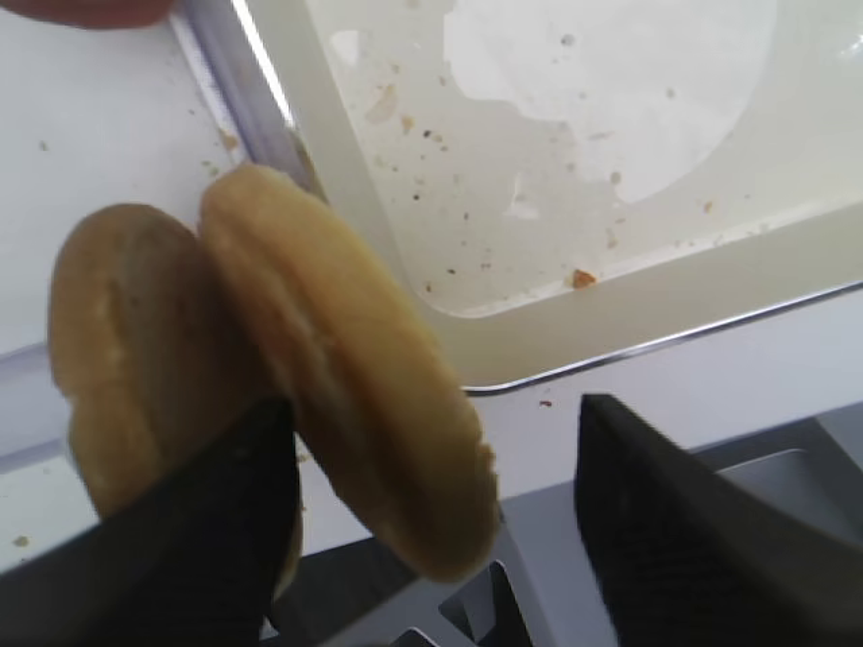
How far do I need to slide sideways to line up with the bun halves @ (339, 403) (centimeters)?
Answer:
Left: 1.6 centimeters
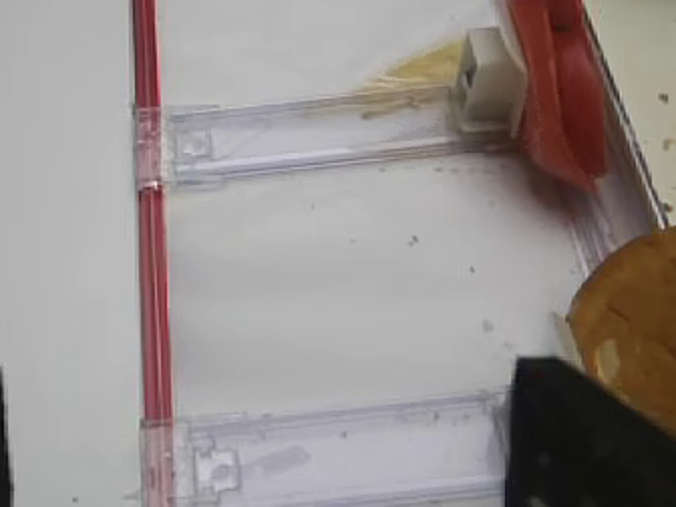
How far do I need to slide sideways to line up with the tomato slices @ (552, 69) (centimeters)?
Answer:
Right: 10.7 centimeters
